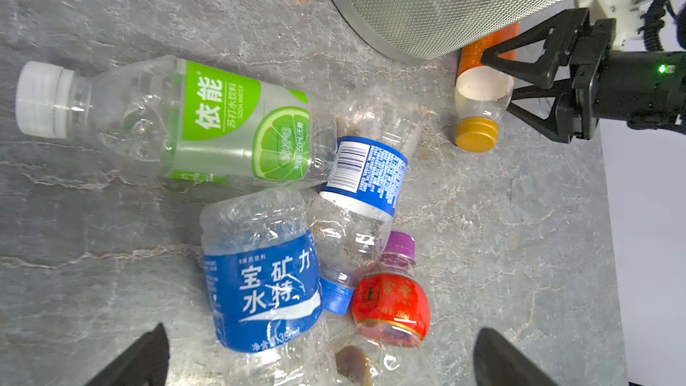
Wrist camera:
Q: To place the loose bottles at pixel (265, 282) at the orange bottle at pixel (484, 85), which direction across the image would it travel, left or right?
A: Right
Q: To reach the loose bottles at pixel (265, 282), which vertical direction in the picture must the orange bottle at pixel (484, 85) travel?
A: Down
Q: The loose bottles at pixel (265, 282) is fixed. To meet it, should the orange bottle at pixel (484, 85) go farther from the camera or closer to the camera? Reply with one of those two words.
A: Closer
